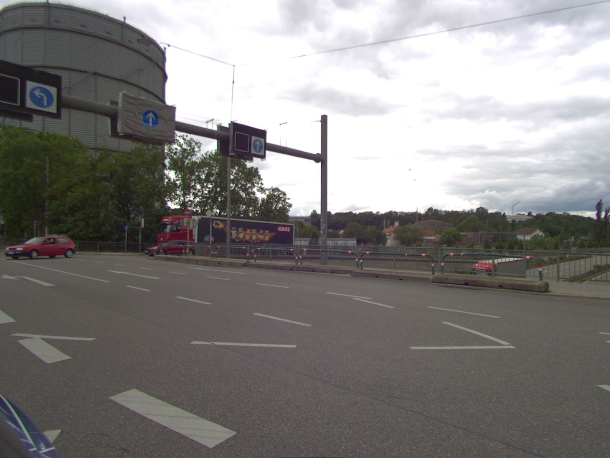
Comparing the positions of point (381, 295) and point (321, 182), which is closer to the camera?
point (381, 295)

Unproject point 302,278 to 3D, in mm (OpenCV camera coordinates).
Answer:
(-104, 2016, 16128)

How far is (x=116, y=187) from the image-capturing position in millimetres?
45181

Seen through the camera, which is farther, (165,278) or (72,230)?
(72,230)

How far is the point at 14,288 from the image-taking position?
1198cm

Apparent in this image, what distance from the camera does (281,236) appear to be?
152 feet

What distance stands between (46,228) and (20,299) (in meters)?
38.2

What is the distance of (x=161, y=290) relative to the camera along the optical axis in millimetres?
11683

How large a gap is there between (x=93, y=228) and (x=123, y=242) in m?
3.42

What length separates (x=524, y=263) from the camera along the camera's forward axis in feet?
36.0

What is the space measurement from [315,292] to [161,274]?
9.18 metres

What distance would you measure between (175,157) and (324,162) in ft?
119

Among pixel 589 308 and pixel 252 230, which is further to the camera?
pixel 252 230

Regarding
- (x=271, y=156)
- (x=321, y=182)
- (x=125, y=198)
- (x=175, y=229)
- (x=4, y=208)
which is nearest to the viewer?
(x=271, y=156)

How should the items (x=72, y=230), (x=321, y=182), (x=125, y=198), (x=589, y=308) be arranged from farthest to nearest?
(x=125, y=198) > (x=72, y=230) > (x=321, y=182) > (x=589, y=308)

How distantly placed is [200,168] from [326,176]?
29111 millimetres

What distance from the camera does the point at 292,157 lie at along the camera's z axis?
18520mm

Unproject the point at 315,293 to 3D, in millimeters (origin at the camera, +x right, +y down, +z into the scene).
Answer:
(301, 1847, 11207)

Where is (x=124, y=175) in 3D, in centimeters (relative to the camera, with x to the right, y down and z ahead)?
(-2180, -627, 4665)

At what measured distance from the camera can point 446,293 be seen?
36.3 feet

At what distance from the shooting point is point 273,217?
52531 mm

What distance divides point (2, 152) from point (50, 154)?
526cm

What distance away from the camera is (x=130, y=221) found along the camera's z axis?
49268 millimetres
